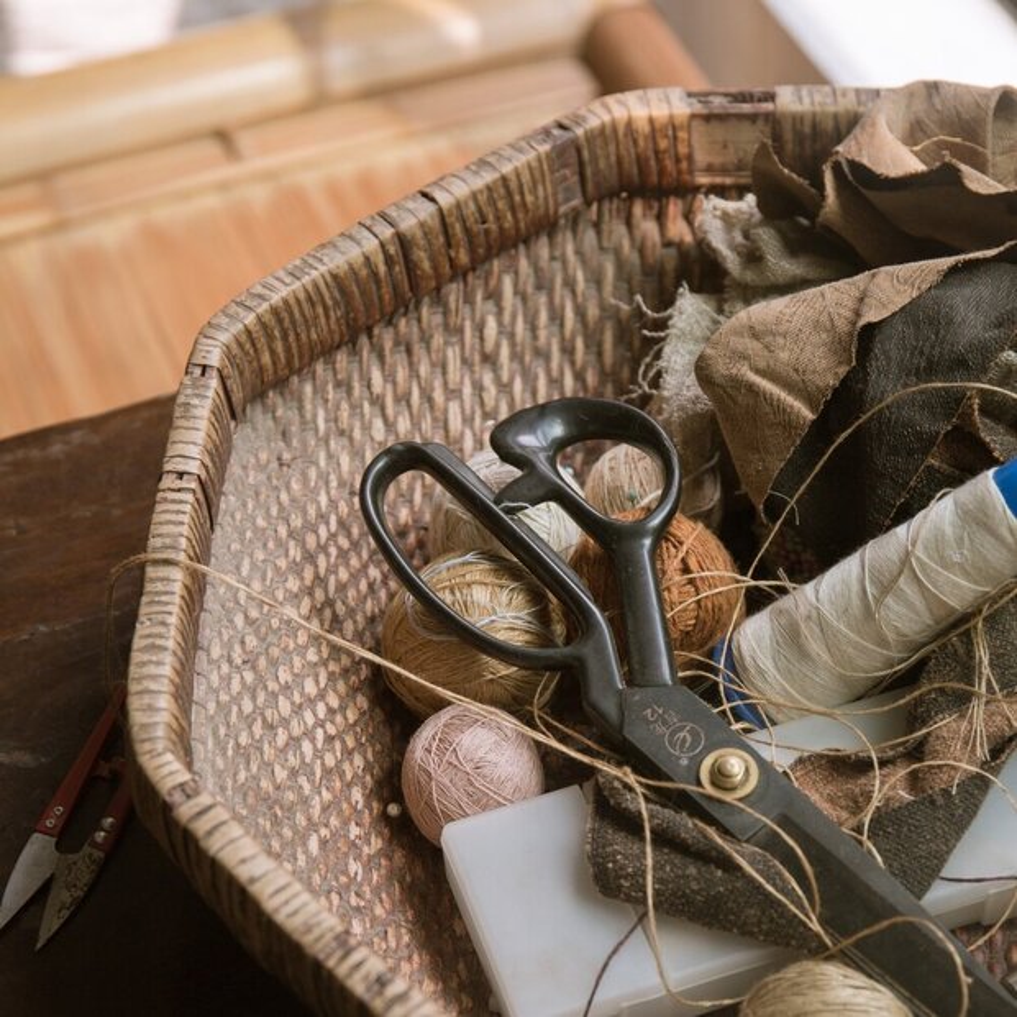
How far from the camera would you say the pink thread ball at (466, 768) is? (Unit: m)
0.598 m
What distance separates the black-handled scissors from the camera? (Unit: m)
0.576 m
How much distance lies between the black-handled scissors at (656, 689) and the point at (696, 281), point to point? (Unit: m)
0.182 m
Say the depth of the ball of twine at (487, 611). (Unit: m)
0.614 m
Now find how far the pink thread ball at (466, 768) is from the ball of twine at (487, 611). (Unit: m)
0.046 m
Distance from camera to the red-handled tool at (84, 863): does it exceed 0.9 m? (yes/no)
no
